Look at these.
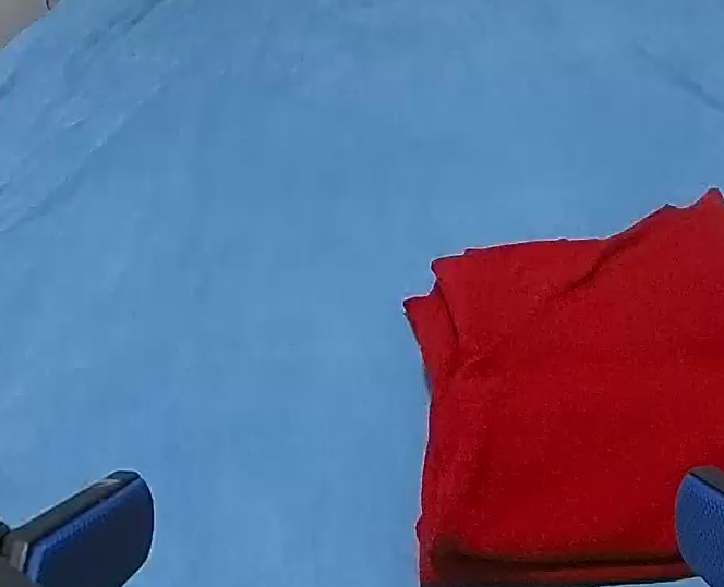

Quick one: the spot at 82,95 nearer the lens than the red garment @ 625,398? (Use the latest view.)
no
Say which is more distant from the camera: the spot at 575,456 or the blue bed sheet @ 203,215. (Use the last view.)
blue bed sheet @ 203,215
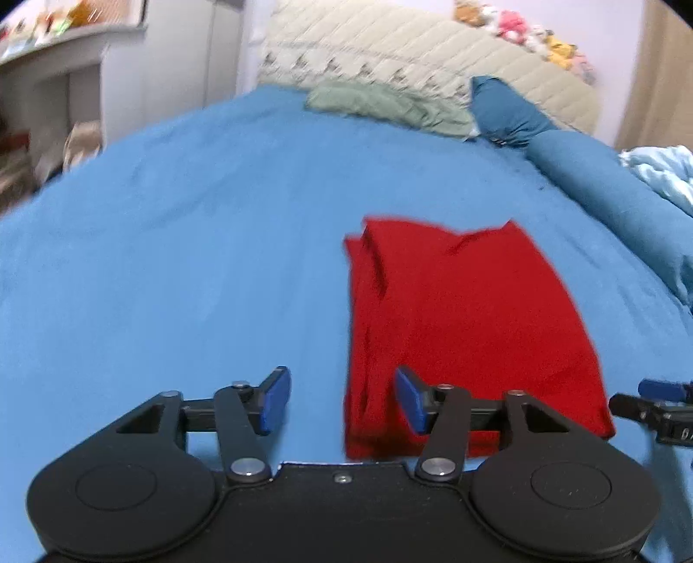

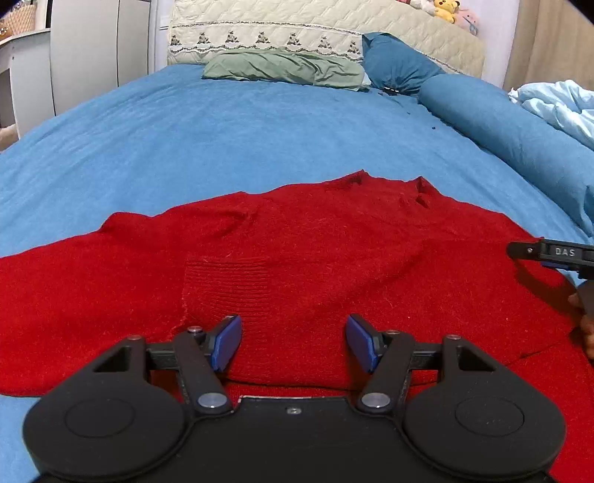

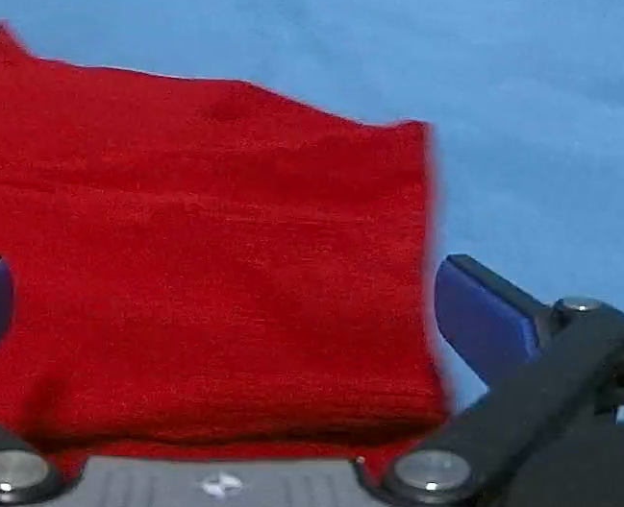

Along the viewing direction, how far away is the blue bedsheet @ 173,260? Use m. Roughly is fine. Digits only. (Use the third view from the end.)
0.24
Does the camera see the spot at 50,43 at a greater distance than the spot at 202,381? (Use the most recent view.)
yes
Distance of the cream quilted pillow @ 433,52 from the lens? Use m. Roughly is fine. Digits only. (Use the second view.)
1.10
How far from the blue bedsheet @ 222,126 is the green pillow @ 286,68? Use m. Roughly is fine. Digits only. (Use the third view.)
0.66
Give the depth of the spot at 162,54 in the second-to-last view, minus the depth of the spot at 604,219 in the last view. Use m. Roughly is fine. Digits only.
0.83
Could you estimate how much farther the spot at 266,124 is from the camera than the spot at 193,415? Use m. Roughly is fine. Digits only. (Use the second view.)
0.56
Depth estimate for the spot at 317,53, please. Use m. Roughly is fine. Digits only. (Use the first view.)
0.92
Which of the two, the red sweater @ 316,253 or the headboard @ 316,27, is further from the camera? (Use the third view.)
headboard
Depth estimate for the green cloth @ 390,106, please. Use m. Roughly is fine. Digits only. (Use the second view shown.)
0.97
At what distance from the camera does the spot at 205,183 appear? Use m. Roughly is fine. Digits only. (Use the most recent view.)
0.26
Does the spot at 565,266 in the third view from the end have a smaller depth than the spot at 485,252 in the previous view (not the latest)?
no
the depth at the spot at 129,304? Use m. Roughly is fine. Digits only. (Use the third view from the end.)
0.20
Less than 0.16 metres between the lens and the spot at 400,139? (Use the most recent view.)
no
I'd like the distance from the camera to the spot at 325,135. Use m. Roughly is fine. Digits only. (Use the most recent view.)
0.28
